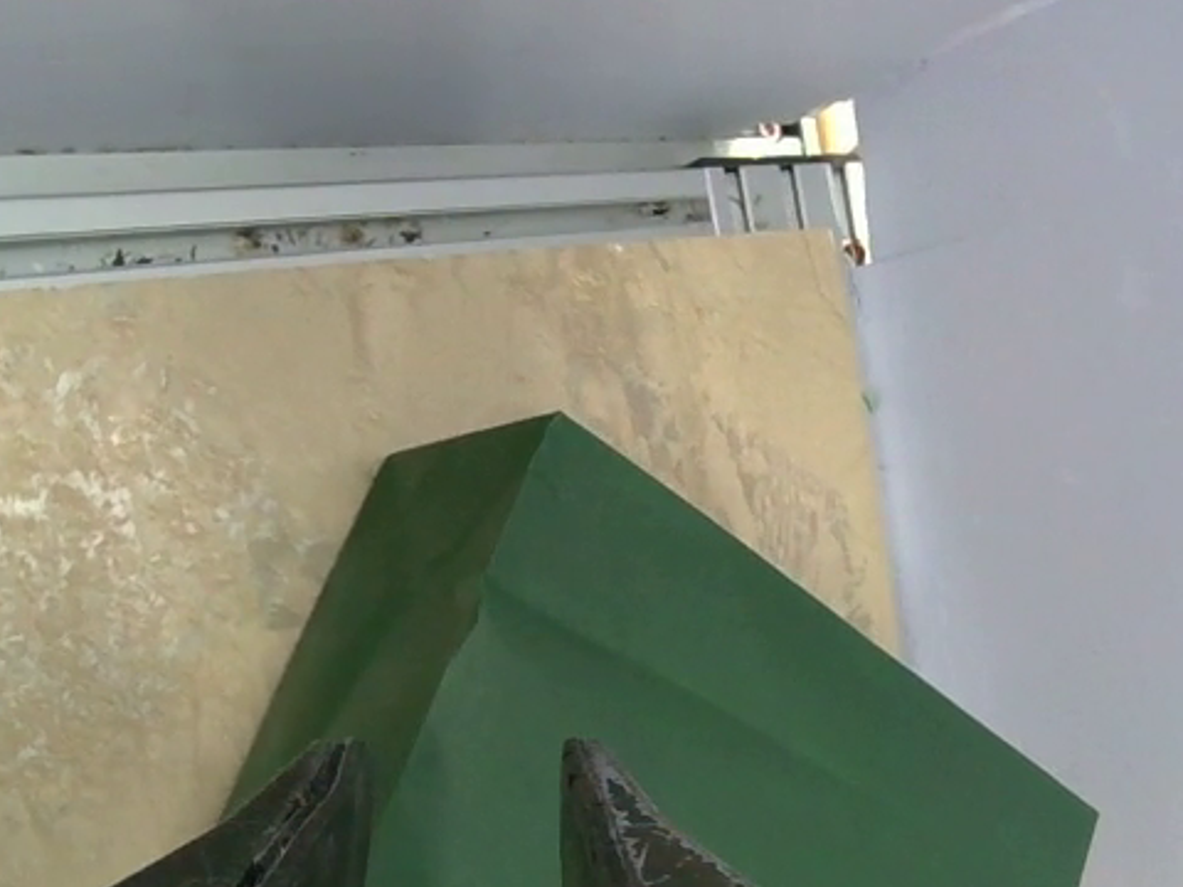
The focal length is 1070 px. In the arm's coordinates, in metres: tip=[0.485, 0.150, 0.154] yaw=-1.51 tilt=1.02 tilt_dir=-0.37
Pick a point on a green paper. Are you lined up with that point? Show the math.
Green paper: at (548, 609)
Going straight down, the gripper lands at: (170, 700)
Gap right in the picture ≈ 0.052 m
Gap up in the picture ≈ 0.022 m
Picture right, in the arm's axes = (cos(yaw), sin(yaw)) = (cos(-1.51), sin(-1.51)) = (0.061, -0.998)
Picture up, in the arm's axes = (-sin(yaw), cos(yaw)) = (0.998, 0.061)
Move = gap right * picture right + gap up * picture up = 0.052 * (0.061, -0.998) + 0.022 * (0.998, 0.061) = (0.025, -0.051) m
New position = tip + move = (0.485, 0.150) + (0.025, -0.051) = (0.510, 0.099) m
Length of the move = sqrt(0.025^2 + (-0.051)^2) = 0.057 m
Lined up (within 0.02 m)? 0.057 >= 0.02, so no
